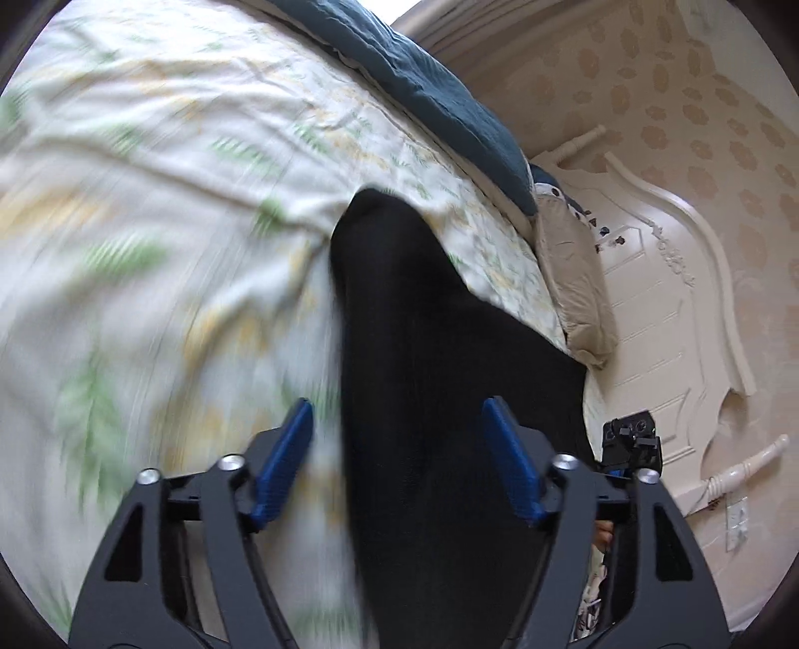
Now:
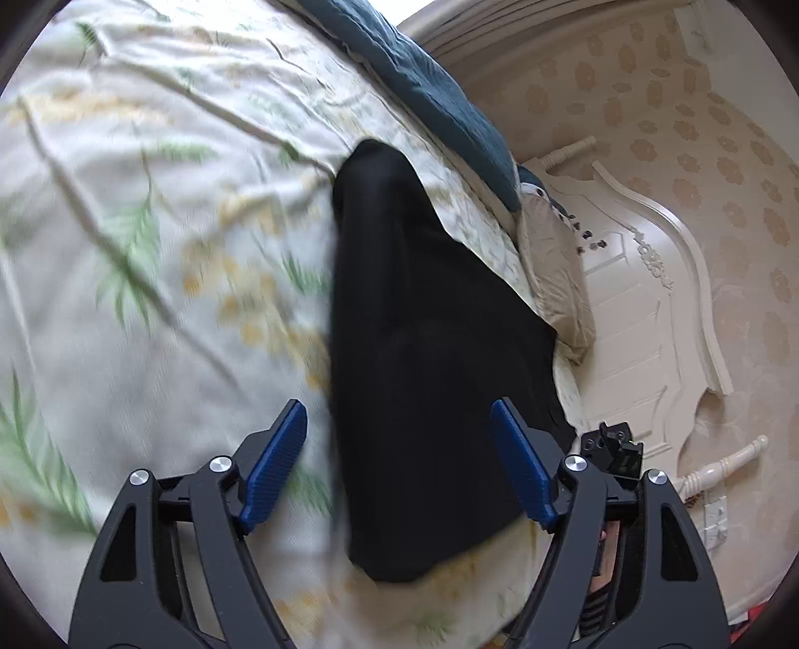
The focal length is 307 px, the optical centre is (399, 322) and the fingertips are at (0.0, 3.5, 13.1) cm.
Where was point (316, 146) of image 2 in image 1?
[306, 195]
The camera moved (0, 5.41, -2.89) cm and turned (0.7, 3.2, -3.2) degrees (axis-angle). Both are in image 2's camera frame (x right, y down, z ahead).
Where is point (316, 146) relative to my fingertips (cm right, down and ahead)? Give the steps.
Same point in image 1: (306, 195)
Lens distortion: too large to triangulate
Depth ≈ 20.0 cm
Right of the camera ≈ -6.3 cm
Down from the camera ≈ -13.4 cm
From the fingertips = (right, down, depth) − fingertips = (-6.3, -13.4, 20.0) − (0.0, 3.5, 13.1) = (-6.3, -16.9, 6.9) cm
Between the fingers? no
